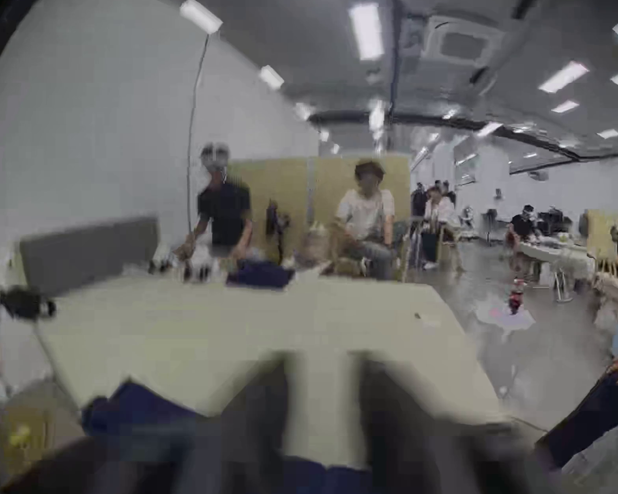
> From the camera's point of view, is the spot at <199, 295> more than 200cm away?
no
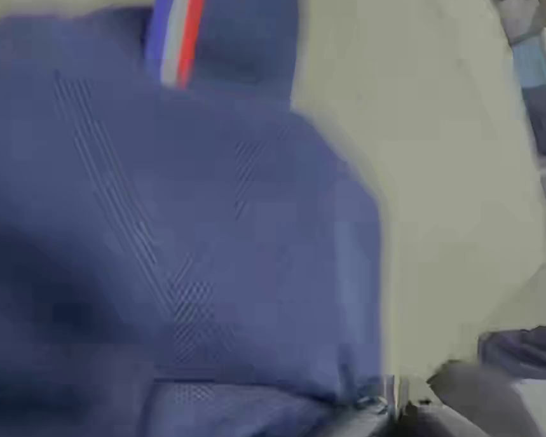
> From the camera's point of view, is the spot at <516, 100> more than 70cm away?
no
